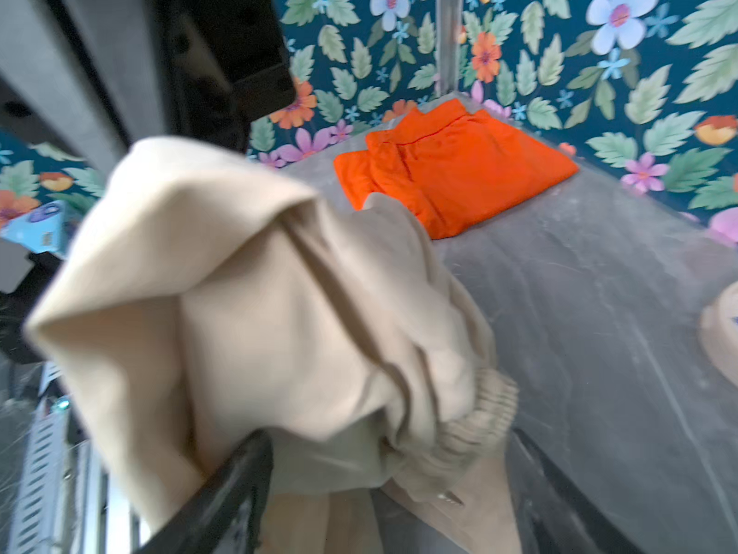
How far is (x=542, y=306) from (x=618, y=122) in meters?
0.326

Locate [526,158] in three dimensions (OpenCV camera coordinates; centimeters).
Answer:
(25.7, -18.1, 48.6)

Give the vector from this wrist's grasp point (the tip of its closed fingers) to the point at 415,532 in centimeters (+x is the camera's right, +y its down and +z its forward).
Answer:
(3.7, 15.8, 17.5)

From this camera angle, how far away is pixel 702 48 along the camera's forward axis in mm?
339

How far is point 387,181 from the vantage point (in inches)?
19.68

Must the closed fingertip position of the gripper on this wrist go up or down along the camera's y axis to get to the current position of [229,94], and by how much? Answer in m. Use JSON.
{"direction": "up", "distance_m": 0.112}

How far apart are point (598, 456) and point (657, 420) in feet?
0.227

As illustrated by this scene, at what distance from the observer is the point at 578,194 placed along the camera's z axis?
0.462 m

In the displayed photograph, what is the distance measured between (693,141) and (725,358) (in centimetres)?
27.7

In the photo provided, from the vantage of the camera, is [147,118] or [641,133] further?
[641,133]

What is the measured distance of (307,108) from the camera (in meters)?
0.659

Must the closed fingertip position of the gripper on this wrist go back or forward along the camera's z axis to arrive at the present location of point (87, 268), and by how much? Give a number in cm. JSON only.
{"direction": "back", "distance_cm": 4.1}

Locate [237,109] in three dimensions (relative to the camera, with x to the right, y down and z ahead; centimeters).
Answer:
(-5.1, -6.2, 12.3)

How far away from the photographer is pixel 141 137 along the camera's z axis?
78 mm

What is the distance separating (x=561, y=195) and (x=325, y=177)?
1.338 ft

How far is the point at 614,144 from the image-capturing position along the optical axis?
473mm

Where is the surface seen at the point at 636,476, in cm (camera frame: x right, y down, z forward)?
(23.4, 16.3, 26.2)

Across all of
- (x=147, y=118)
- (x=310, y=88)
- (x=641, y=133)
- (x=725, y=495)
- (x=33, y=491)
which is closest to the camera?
(x=147, y=118)

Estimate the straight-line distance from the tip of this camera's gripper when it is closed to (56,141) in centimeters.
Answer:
16.0

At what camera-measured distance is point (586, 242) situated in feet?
1.338

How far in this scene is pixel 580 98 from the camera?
49.1 cm

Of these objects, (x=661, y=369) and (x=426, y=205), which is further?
(x=426, y=205)

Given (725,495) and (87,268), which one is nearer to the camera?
(87,268)

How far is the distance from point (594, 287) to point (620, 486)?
0.200 meters

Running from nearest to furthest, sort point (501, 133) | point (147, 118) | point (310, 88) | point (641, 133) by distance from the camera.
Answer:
point (147, 118) < point (641, 133) < point (501, 133) < point (310, 88)

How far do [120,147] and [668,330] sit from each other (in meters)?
0.469

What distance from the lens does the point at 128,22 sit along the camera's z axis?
74 millimetres
